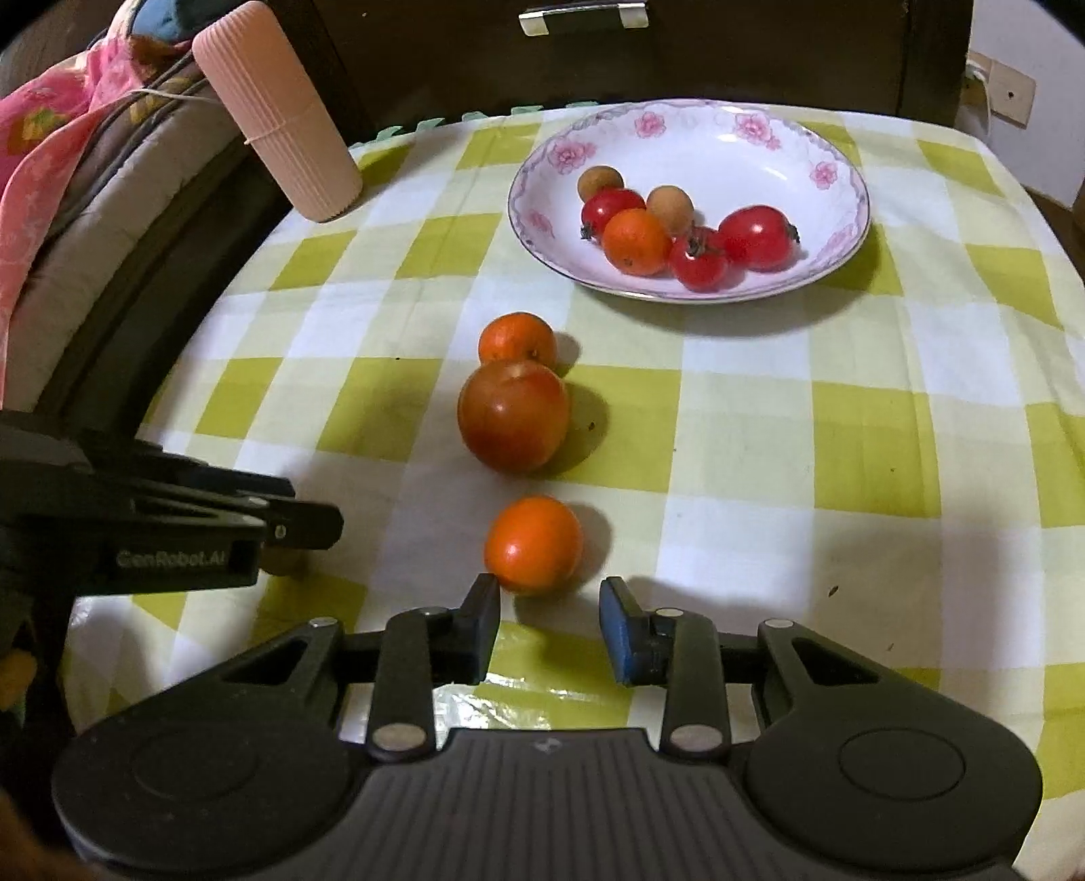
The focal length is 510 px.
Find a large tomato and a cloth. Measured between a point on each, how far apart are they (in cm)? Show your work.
Large tomato: at (514, 405), depth ≈ 17.5 cm
Cloth: at (856, 454), depth ≈ 17.1 cm
Gap across the image ≈ 13.3 cm
Depth gap = 17.5 − 17.1 = 0.4 cm
Total distance = √(gap across the image² + depth gap²) = √(13.3² + 0.4²) = 13.3 cm
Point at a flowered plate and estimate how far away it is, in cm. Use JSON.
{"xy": [732, 157], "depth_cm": 24.2}
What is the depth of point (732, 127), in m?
0.239
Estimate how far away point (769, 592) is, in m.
0.161
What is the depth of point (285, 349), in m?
0.271
